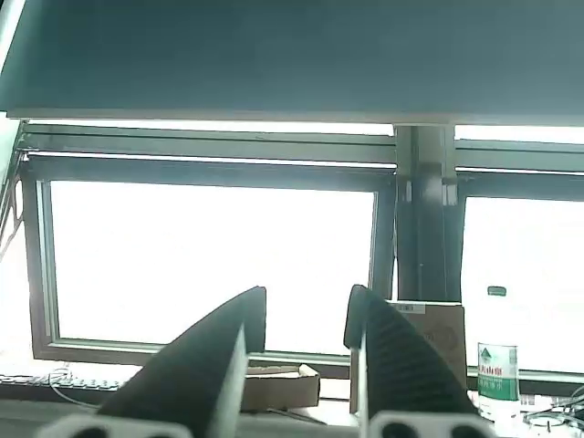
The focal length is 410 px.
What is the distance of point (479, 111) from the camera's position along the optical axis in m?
0.703

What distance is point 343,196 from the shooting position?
95.5cm

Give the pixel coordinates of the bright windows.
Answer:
(211, 265)

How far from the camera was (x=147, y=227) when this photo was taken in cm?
100.0

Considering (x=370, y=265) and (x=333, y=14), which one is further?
(x=370, y=265)

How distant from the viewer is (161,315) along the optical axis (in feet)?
3.249

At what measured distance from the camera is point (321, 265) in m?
0.956

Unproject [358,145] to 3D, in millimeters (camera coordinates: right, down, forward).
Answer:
(123, -165, 915)

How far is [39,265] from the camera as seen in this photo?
98.3 centimetres

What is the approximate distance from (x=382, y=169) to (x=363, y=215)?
11.4 cm

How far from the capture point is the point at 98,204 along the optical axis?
39.83 inches

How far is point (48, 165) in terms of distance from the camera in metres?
0.997

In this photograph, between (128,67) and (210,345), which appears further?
(128,67)

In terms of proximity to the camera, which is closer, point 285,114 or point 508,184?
point 285,114

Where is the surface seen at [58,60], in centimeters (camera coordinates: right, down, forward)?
(-48.8, -31.8, 82.4)

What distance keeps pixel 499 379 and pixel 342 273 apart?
1.240 ft

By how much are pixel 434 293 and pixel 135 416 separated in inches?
32.14

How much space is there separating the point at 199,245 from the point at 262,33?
0.495 m
